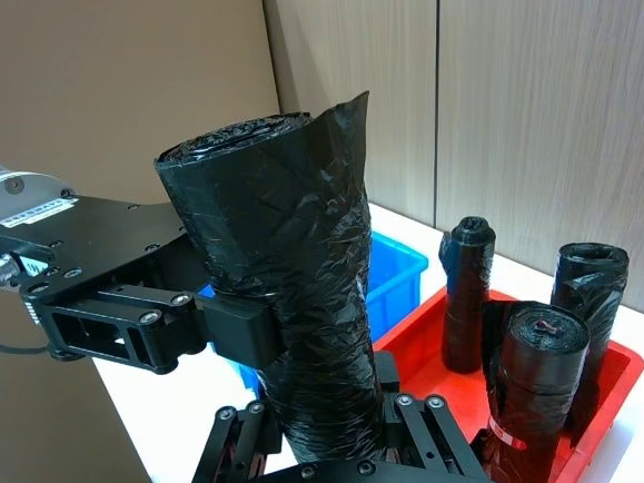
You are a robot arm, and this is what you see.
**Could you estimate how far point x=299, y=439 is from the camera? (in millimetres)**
About 138 mm.

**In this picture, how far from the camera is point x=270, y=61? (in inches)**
About 33.6 in from the camera.

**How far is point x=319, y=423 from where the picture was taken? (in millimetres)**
Roughly 130 mm from the viewpoint.

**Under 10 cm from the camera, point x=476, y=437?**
nope

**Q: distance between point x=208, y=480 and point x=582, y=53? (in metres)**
roughly 0.497 m

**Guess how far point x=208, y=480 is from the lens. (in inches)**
Point x=208, y=480 sits about 4.6 in away.

